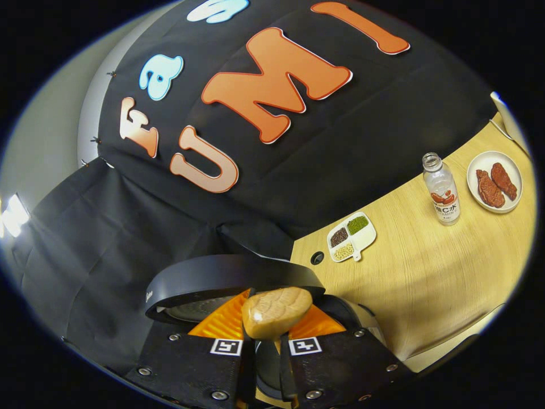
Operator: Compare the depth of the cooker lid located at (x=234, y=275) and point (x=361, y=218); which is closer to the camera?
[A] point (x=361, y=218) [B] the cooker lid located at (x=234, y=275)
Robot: B
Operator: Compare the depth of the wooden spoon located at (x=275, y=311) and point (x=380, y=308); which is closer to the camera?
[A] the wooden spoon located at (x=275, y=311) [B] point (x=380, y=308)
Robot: A
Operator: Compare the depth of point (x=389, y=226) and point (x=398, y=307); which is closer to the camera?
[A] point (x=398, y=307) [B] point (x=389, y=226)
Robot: A
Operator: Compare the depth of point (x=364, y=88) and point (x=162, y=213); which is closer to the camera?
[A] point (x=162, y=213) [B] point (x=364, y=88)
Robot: B
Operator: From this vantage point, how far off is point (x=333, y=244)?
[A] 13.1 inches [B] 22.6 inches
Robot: B
